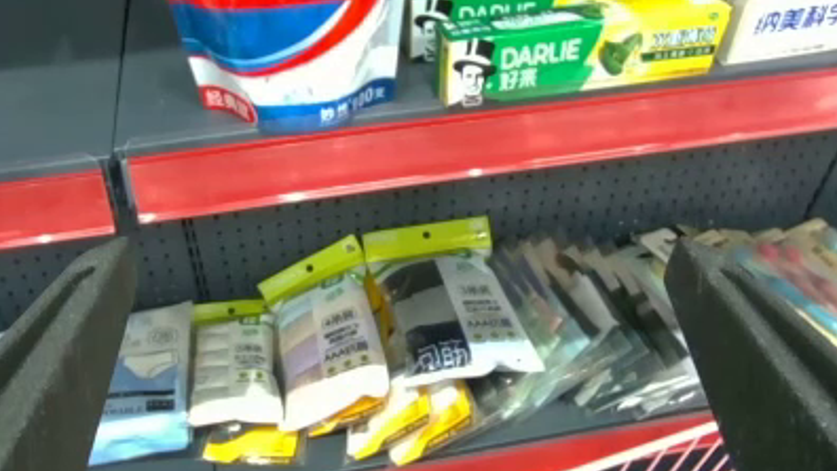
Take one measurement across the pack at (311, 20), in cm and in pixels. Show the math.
Real span ≈ 13.1 cm
Edge pixels: (174, 20), (402, 20)
Span in pixels = 402 - 174 = 228 px
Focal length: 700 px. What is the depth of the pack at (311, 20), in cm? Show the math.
Distance from the camera = focal length × real span / span in pixels = 700 × 13.1 / 228 = 40.2 cm
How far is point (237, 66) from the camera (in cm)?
40.3
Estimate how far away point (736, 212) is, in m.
1.031
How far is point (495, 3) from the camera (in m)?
0.466
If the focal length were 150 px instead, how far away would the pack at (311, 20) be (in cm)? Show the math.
Distance from the camera = focal length × real span / span in pixels = 150 × 13.1 / 228 = 8.6 cm
